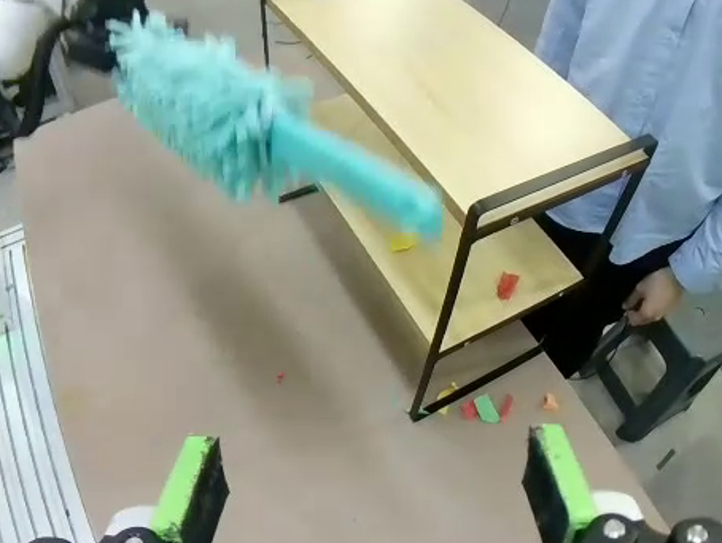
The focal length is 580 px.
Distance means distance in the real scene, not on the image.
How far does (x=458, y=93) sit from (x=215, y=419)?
1.489ft

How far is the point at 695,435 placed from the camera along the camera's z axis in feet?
5.166

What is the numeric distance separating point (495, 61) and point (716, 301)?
114.0 cm

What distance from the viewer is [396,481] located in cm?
62.0

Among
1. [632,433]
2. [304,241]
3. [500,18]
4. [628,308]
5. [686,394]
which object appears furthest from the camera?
[500,18]

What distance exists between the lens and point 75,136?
0.947 metres

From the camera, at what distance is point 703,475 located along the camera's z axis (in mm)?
1495

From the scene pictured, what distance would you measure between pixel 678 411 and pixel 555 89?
1.444 metres

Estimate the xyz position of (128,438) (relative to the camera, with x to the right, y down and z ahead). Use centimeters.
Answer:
(-27.8, 20.1, 62.9)

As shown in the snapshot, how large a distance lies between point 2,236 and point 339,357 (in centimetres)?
75.1

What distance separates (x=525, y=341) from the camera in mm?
735

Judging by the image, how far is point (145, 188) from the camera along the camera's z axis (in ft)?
2.860

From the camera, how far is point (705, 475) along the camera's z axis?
149.6 centimetres

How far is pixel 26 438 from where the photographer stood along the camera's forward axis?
0.752 m

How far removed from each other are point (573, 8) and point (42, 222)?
878mm

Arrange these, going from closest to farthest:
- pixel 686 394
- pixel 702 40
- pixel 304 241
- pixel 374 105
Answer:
pixel 374 105
pixel 702 40
pixel 304 241
pixel 686 394

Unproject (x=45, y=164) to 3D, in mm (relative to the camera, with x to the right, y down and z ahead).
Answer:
(-559, -190, 902)

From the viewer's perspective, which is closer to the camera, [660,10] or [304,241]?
[660,10]

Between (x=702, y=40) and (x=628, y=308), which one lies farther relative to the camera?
(x=628, y=308)

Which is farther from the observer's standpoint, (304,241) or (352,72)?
(304,241)

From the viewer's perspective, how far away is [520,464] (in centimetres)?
63.6

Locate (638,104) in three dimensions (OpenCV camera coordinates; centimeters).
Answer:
(37.6, -22.4, 69.3)

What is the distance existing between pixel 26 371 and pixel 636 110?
1.004 m
